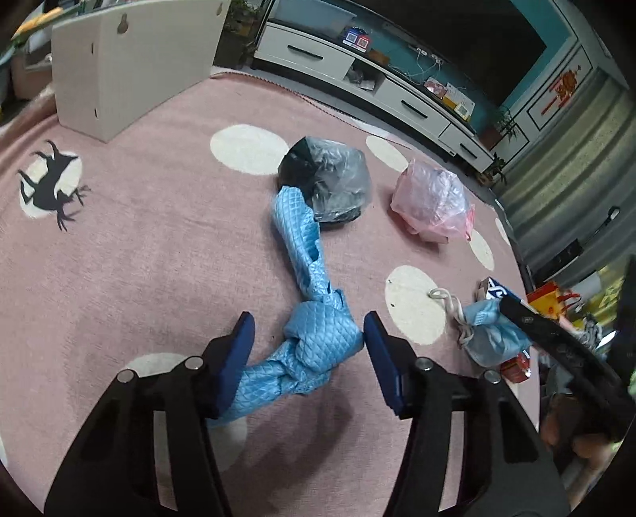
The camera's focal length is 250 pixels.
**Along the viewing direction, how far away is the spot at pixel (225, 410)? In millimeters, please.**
It's 65 millimeters away.

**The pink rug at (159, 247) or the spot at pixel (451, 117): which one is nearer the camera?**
the pink rug at (159, 247)

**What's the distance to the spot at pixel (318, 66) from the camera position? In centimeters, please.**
120.4 centimeters from the camera.

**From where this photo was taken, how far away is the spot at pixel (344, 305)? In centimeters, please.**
Approximately 12.1 centimeters.

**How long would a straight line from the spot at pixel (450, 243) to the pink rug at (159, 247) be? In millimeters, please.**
It comes to 279 millimeters.

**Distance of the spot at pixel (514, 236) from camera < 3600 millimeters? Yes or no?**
Yes

